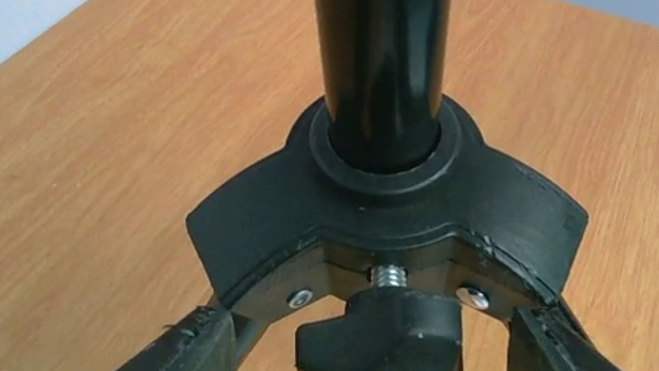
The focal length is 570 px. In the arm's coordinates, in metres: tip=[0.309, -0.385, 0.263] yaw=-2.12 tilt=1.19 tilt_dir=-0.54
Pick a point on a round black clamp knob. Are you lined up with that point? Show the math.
Round black clamp knob: at (390, 354)
Spot straight below the gripper: (371, 340)
Gap right in the picture ≈ 0.003 m
Gap up in the picture ≈ -0.009 m
Picture right, in the arm's axes = (cos(yaw), sin(yaw)) = (cos(-2.12), sin(-2.12)) = (-0.522, -0.853)
Picture up, in the arm's axes = (-sin(yaw), cos(yaw)) = (0.853, -0.522)
Move = gap right · picture right + gap up · picture up = 0.003 · (-0.522, -0.853) + (-0.009) · (0.853, -0.522) = (-0.009, 0.002) m
Goal = tip + move = (0.309, -0.385) + (-0.009, 0.002) = (0.300, -0.383) m
Length of the move = √((-0.009)² + 0.002²) = 0.009 m
Lined up (within 0.02 m)? 0.009 < 0.02, so yes
